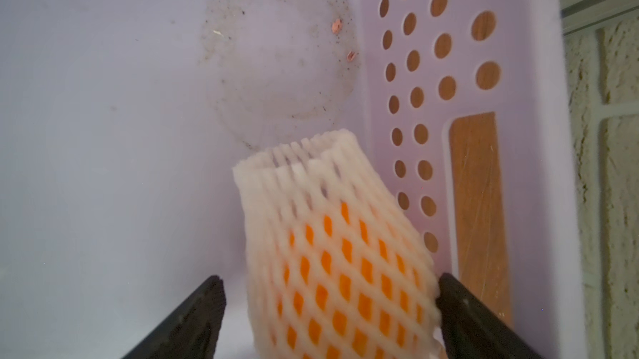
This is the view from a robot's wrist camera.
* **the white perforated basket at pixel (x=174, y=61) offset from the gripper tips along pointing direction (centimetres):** 4.6
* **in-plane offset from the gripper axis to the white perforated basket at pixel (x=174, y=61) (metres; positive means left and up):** (0.068, 0.074)
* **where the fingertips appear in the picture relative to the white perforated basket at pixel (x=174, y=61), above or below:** below
